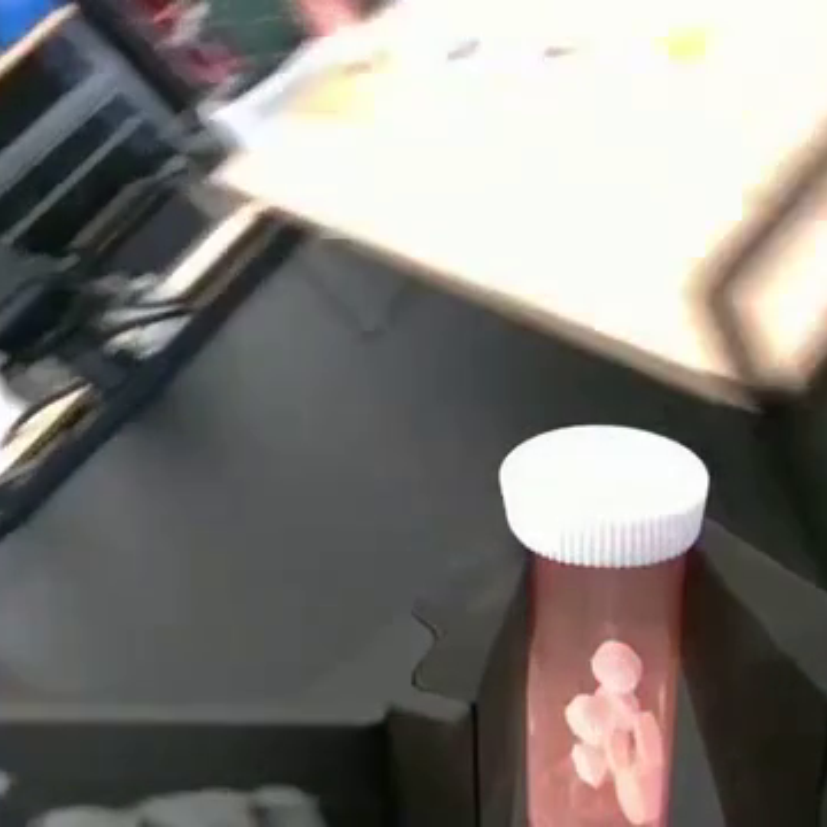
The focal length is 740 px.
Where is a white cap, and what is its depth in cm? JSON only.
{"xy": [605, 497], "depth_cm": 9.1}
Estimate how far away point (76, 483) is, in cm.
63.6
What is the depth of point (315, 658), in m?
0.372
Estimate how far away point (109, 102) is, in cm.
341.2
